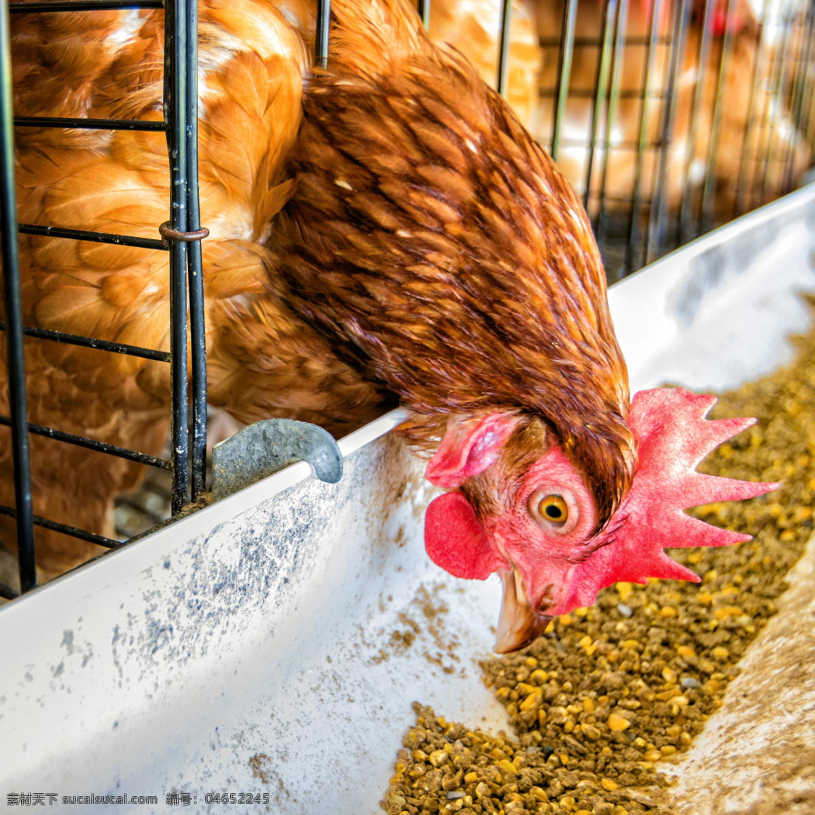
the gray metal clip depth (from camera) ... 317 mm
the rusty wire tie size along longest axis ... 13 mm
